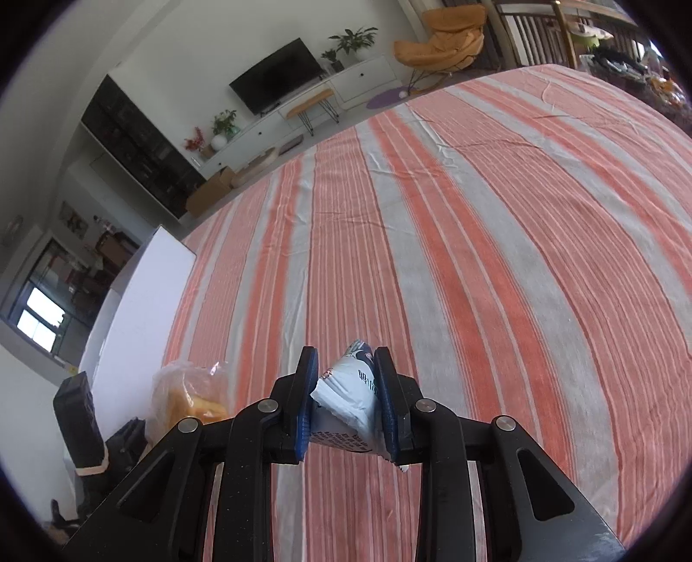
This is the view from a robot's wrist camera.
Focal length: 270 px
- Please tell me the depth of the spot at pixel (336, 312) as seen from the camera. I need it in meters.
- 0.214 m
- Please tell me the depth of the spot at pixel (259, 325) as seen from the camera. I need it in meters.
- 0.255 m
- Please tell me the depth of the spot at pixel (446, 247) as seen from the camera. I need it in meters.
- 0.193 m
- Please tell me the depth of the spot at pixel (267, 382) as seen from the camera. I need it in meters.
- 0.208 m
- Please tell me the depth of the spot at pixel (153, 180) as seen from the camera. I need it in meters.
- 2.560 m
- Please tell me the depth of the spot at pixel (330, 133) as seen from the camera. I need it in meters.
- 2.012 m
